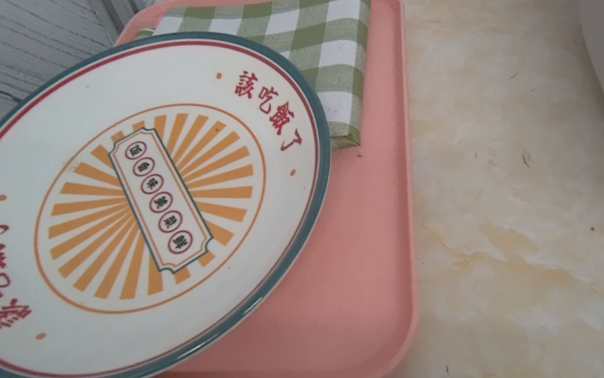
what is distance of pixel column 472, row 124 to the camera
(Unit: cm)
around 25.8 cm
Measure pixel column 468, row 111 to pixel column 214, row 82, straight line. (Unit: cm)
around 15.8 cm
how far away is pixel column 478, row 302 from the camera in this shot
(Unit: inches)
around 7.4 in
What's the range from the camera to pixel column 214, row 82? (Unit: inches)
around 10.9 in
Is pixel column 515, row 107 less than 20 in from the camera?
yep
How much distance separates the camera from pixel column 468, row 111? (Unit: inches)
around 10.4 in
